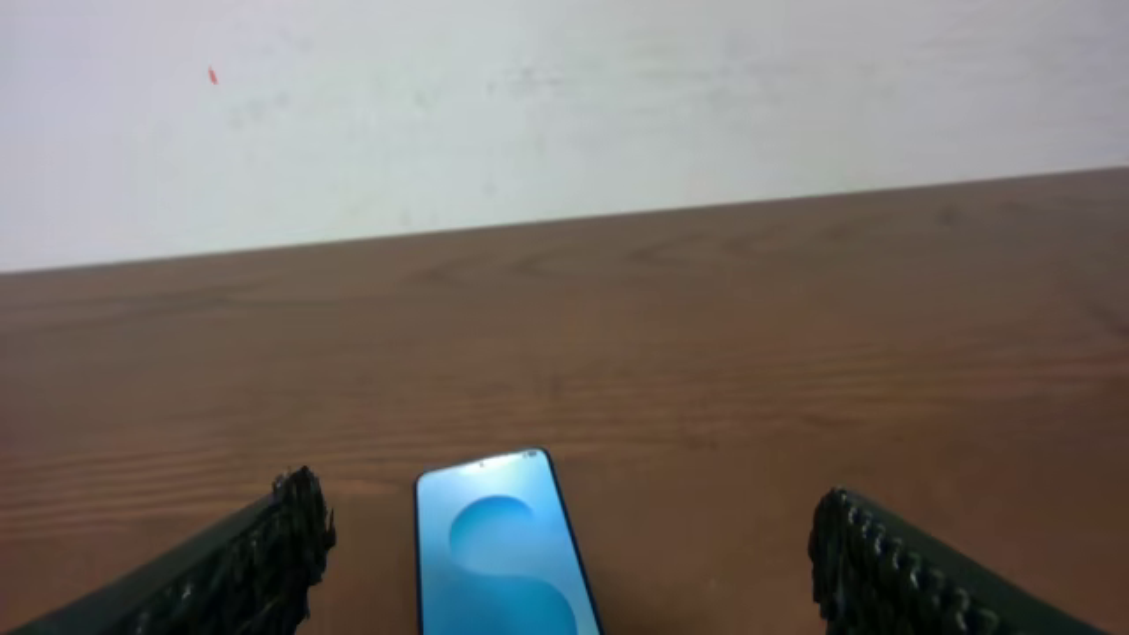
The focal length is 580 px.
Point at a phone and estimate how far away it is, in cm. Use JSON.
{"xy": [500, 567], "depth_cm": 26.0}
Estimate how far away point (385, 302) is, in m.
0.48
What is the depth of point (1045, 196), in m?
0.63
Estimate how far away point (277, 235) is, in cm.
57.6
